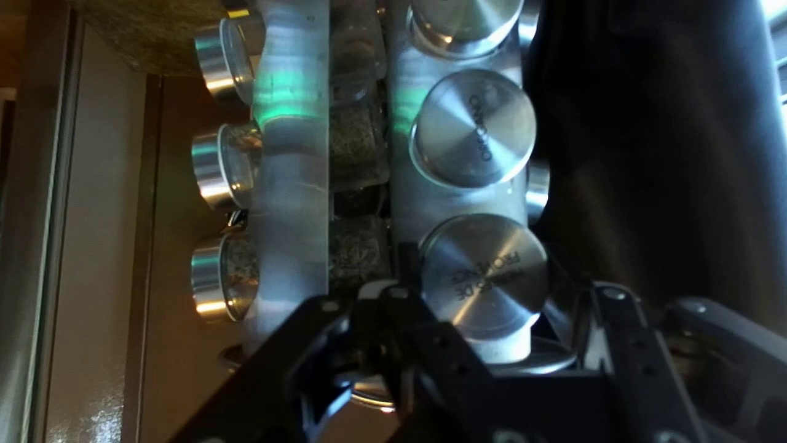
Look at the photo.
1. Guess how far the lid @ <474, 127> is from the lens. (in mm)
I'd say 168 millimetres.
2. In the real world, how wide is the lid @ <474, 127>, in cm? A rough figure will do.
The lid @ <474, 127>: about 5 centimetres.
